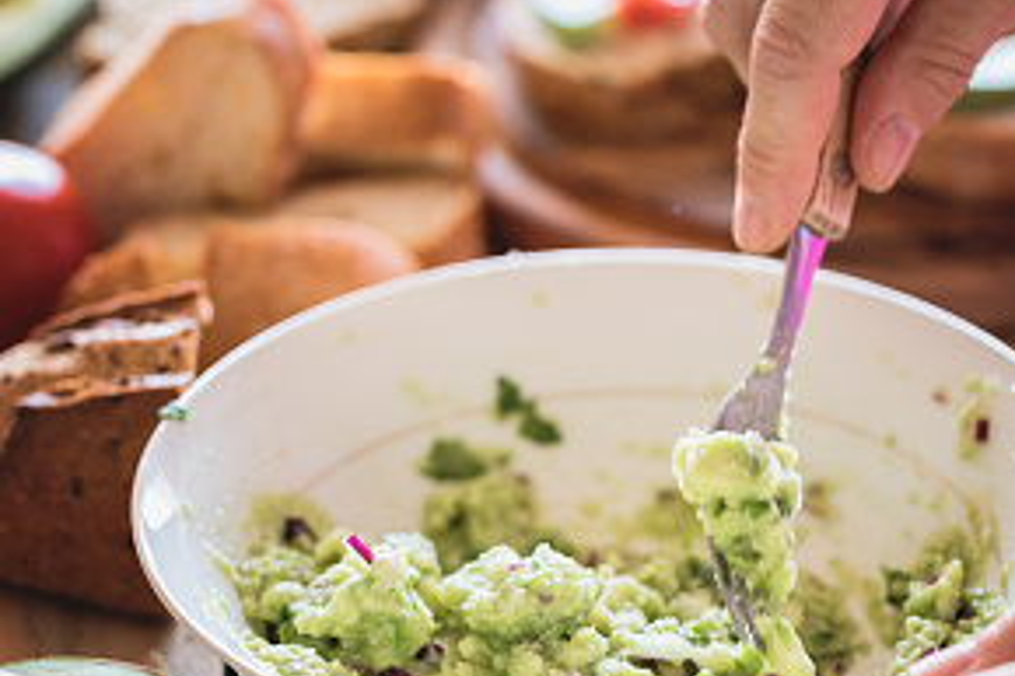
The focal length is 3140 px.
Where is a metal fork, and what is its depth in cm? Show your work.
Position in the image: (785, 327)
Endpoints: (736, 628), (855, 68)
Apparent size = √((855 - 736)² + (628 - 68)²) = 573 px
True size ≈ 12.3 cm
Distance = focal length · true size / apparent size = 3140 · 12.3 / 573 = 67.4 cm
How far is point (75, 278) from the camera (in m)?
0.781
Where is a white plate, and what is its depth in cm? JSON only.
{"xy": [610, 457], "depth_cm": 72.1}
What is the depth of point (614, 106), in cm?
89.3
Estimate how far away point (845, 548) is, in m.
0.702
